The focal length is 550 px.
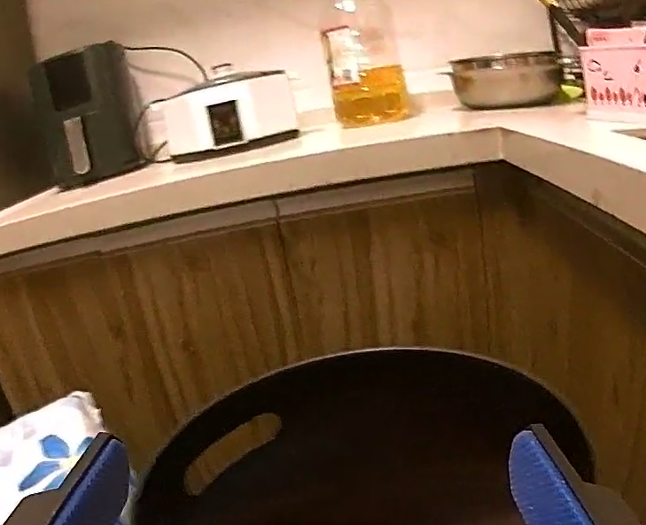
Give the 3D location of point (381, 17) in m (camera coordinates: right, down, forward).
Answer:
(0.117, -0.493, 1.000)

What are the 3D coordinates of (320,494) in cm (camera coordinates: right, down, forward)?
(-0.2, 16.1, 35.1)

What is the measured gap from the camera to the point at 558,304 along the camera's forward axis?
2.118ft

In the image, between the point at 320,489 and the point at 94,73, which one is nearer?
the point at 320,489

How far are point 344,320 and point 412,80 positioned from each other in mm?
686

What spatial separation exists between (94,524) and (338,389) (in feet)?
0.856

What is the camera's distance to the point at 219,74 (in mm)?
1034

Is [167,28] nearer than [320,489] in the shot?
No

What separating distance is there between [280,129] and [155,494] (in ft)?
2.791

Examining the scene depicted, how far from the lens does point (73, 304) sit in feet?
2.722

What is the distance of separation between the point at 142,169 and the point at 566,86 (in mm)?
952

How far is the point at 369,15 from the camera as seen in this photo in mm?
992

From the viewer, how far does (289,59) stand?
121.5 centimetres

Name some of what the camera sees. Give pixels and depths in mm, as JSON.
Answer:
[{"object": "air fryer", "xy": [84, 110], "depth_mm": 1028}, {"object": "steel bowl", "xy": [505, 77], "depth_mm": 992}, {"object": "oil bottle", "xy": [369, 49], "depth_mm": 1013}, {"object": "wooden-fronted L-shaped counter", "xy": [416, 139], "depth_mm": 720}, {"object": "white cooker", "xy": [226, 110], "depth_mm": 951}]

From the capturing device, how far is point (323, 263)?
2.618 ft

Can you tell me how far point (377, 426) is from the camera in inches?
13.61

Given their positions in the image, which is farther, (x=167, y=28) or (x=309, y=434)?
(x=167, y=28)

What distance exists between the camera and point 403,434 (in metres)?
0.343
